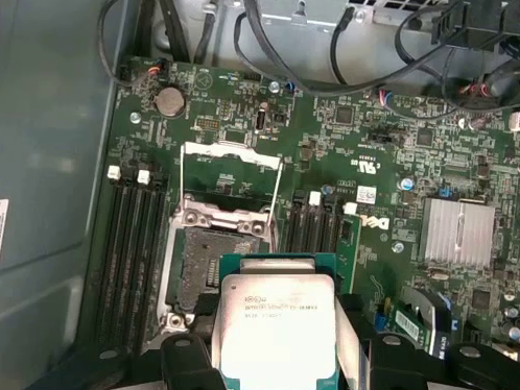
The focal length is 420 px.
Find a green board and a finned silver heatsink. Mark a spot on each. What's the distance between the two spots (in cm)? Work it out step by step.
Green board: at (341, 145), depth: about 29.1 cm
Finned silver heatsink: at (457, 233), depth: about 27.5 cm
Difference in the image plane: about 9.5 cm
Depth difference = 29.1 - 27.5 = 1.6 cm
Straight-line distance = sqrt(difference in the image plane^2 + depth difference^2) = sqrt(9.5^2 + 1.6^2) = 9.6 cm
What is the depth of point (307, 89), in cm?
27.6
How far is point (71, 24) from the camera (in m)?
0.224
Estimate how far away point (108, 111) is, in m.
0.288
